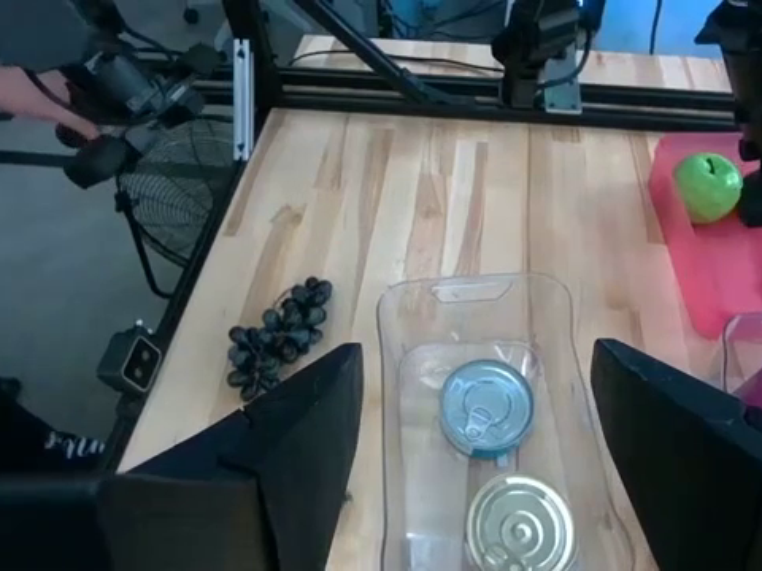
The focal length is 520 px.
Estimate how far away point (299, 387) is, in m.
0.081
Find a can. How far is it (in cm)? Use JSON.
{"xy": [523, 538], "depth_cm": 39.4}
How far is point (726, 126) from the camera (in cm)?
70.8
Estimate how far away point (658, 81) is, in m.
0.778
